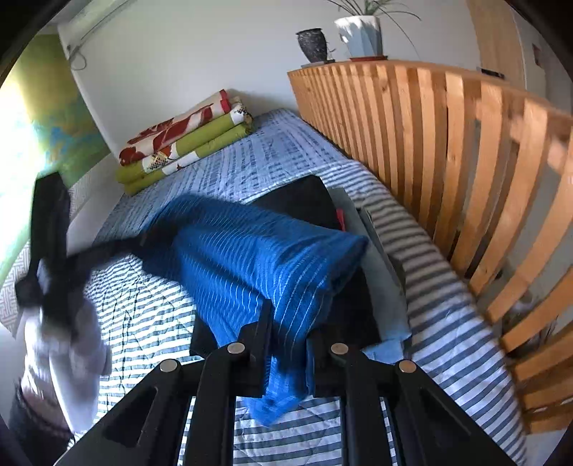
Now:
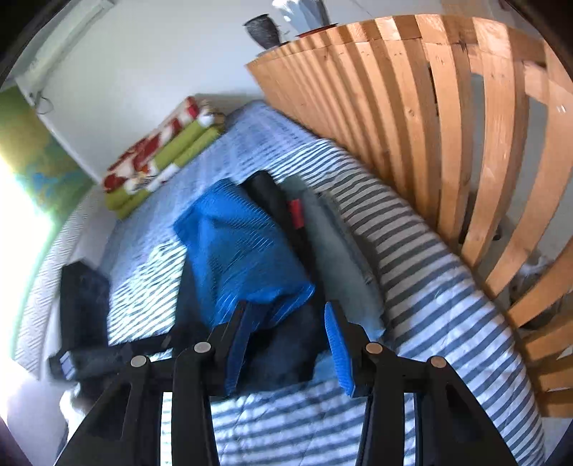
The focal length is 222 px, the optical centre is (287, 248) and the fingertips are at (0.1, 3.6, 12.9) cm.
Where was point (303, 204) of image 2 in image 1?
[345, 216]
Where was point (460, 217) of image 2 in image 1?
[472, 252]
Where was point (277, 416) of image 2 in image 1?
[290, 411]
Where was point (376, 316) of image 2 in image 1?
[405, 322]
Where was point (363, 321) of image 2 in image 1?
[393, 325]
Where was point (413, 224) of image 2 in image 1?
[432, 252]
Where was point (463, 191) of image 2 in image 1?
[481, 231]
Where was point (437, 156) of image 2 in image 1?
[464, 199]
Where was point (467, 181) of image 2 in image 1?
[486, 224]
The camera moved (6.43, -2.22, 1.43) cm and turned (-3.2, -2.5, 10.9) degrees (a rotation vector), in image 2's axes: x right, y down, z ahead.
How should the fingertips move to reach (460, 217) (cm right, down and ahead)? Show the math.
Same point in image 1: (472, 252)
Lens distortion: too large to triangulate
Depth by eye ≈ 22.1 cm
Right of the camera ≈ 22.5 cm
Down from the camera ≈ -4.1 cm
From the fingertips = (right, down, depth) − fingertips = (22.5, -4.1, 22.1) − (0.1, 3.6, 12.9) = (22.4, -7.7, 9.2) cm
Between the fingers? no
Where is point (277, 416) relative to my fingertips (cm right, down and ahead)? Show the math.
Same point in image 1: (290, 411)
Lens distortion: too large to triangulate
Depth by eye ≈ 21.7 cm
Right of the camera ≈ -1.2 cm
Down from the camera ≈ 20.8 cm
From the fingertips = (right, down, depth) − fingertips = (-1.2, 20.8, 21.7) − (0.1, 3.6, 12.9) = (-1.3, 17.2, 8.8) cm
Between the fingers? no
